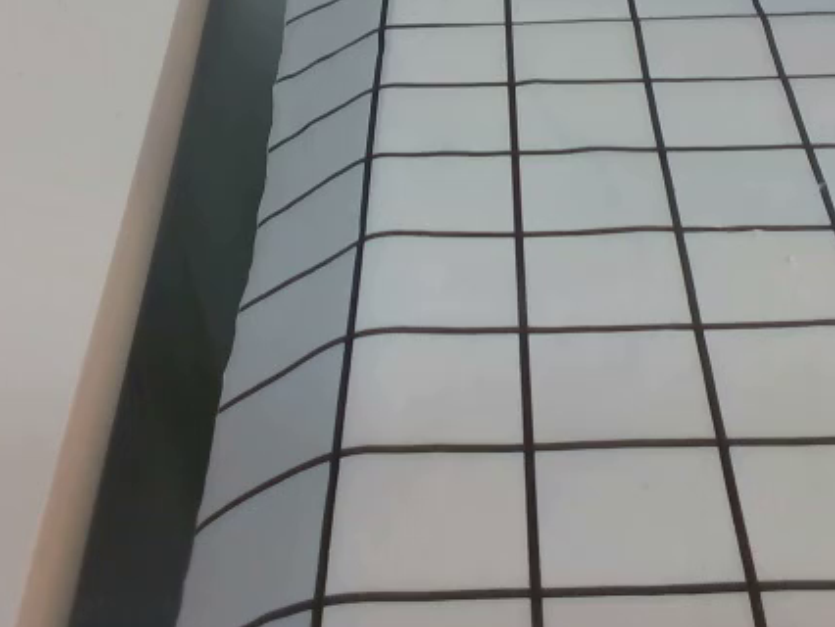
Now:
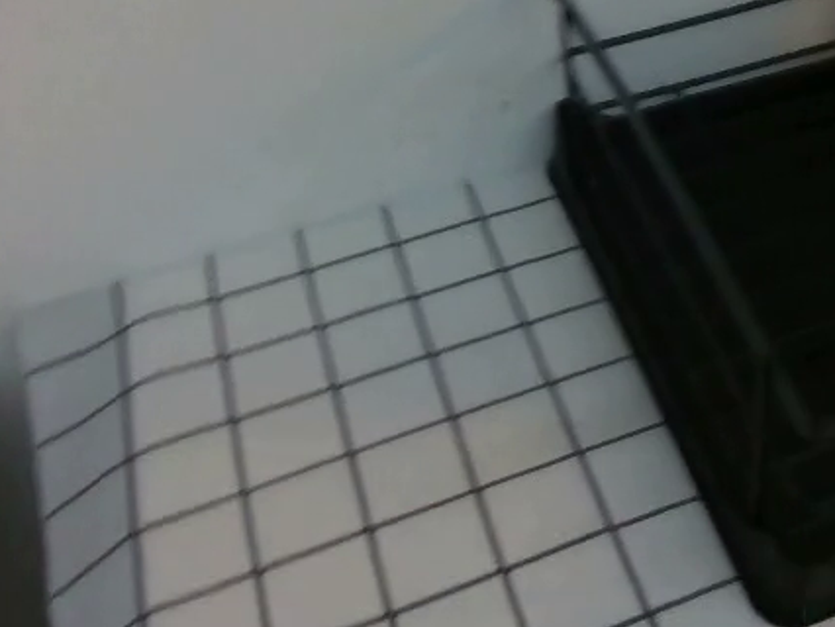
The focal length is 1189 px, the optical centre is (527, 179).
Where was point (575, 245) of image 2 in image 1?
out of view
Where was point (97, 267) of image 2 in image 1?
out of view
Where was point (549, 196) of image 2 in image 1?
out of view
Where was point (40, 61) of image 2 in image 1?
out of view
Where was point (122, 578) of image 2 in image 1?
[357, 70]
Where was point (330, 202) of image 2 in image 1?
out of view
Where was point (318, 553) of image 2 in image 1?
[584, 91]
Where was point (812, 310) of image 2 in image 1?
out of view
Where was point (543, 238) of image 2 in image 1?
out of view
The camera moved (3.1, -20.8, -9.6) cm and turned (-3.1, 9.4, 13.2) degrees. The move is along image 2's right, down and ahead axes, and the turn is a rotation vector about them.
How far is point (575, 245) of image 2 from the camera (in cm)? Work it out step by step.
Match in image 1: out of view, so can't triangulate
Depth ≈ 63.3 cm
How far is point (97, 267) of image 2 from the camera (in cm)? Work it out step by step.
Match in image 1: out of view, so can't triangulate
Depth ≈ 61.5 cm
